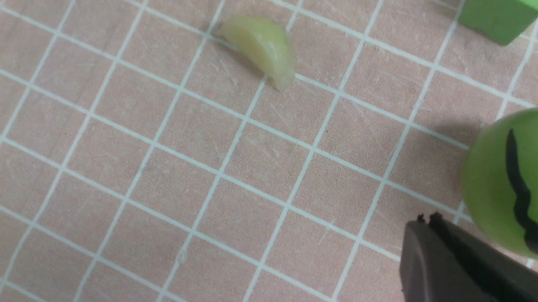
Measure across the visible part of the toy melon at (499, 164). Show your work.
Physical span ≈ 6.4 cm
Endpoints: (499, 120), (499, 244)
Apparent span = 244 - 120 = 124 px
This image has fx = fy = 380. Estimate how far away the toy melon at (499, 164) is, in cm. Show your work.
Distance from the camera = focal length * physical span / apparent span = 380 * 6.4 / 124 = 19.6 cm
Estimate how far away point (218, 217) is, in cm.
24.6
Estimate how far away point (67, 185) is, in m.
0.256
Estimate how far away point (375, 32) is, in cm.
25.5
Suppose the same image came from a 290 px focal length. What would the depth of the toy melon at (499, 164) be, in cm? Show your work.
Distance from the camera = focal length * physical span / apparent span = 290 * 6.4 / 124 = 15.0 cm
